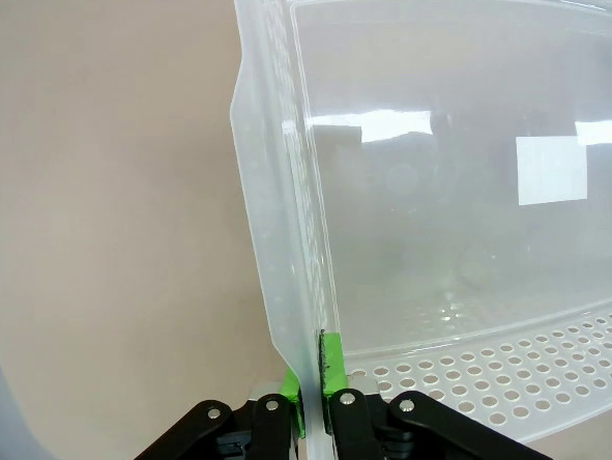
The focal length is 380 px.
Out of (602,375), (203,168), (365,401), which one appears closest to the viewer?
(365,401)

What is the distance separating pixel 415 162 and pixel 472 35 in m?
0.080

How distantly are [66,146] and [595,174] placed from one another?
0.360 meters

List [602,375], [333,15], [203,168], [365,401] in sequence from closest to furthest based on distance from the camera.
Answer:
[365,401]
[602,375]
[333,15]
[203,168]

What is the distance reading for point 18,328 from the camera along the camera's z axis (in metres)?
0.289

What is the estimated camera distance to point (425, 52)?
0.582 ft

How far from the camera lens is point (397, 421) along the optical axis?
91 mm

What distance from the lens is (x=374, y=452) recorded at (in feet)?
0.252

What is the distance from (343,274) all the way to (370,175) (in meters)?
0.056

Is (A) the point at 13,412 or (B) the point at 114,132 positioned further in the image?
(A) the point at 13,412

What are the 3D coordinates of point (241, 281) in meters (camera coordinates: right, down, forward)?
(-0.040, 0.032, 0.232)

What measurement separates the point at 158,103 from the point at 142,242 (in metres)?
0.095

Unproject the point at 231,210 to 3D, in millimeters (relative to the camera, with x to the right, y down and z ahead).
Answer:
(-45, -12, 225)

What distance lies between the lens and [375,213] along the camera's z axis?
0.199m

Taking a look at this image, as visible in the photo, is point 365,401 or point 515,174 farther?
point 515,174

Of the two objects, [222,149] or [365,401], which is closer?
[365,401]

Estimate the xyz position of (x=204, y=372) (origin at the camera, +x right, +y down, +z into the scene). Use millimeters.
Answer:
(-73, 103, 251)

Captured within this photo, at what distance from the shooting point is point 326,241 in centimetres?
20.3

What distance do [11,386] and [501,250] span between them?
1.655ft

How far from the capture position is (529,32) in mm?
166

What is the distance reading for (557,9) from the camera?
0.159 m

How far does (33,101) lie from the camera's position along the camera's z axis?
23.7 centimetres

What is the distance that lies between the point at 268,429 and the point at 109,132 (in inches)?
8.84
